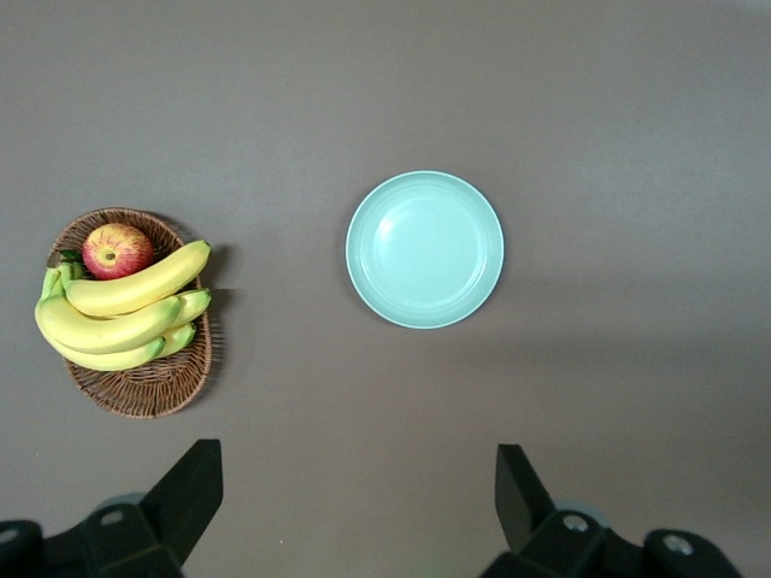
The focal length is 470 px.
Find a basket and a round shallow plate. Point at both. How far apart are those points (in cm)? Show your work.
Basket: at (153, 390), depth ≈ 63.7 cm
Round shallow plate: at (424, 243), depth ≈ 60.6 cm
Gap in the image plane ≈ 41.9 cm
Depth gap = 63.7 - 60.6 = 3.1 cm
Distance = √(gap in the image plane² + depth gap²) = √(41.9² + 3.1²) = 42.0 cm
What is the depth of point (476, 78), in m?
0.58
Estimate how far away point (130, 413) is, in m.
0.62
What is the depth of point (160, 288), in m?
0.55
